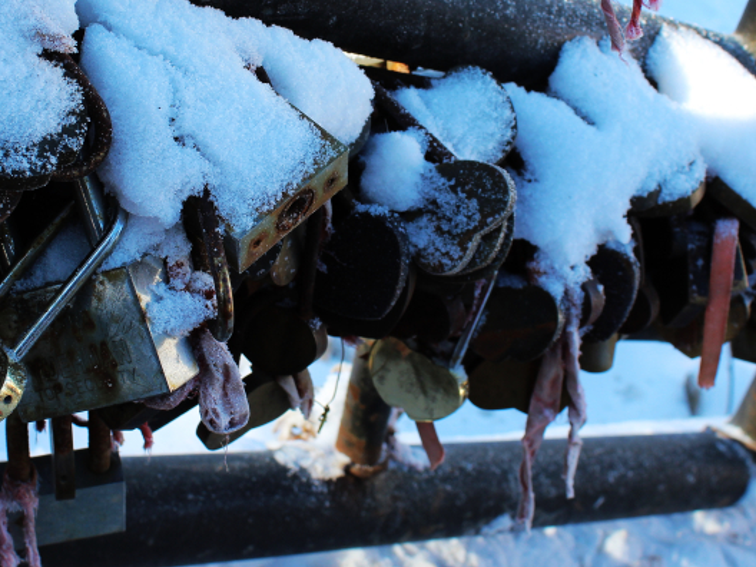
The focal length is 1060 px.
The brass padlock at pixel column 96, row 345 measures 0.053 meters across.
